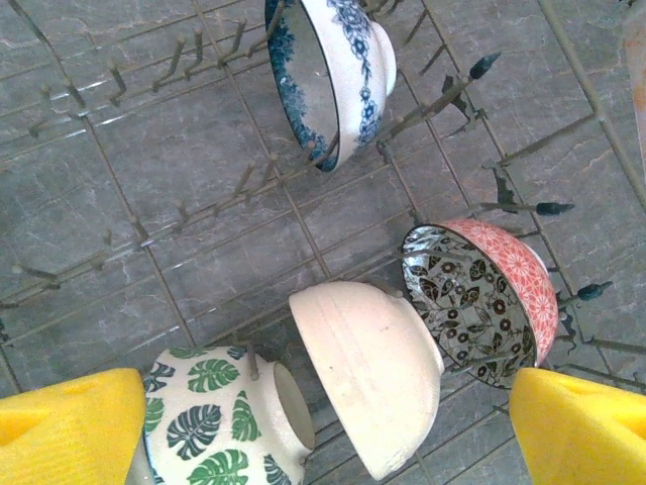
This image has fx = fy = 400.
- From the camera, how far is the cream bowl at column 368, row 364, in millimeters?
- ~192 millimeters
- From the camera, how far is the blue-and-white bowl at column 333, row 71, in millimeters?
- ~198 millimeters
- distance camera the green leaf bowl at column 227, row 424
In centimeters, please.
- ~19.0 centimeters
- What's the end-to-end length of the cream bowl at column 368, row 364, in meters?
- ~0.099 meters
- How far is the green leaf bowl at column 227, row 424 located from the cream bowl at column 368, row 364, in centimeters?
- ~7.4 centimeters
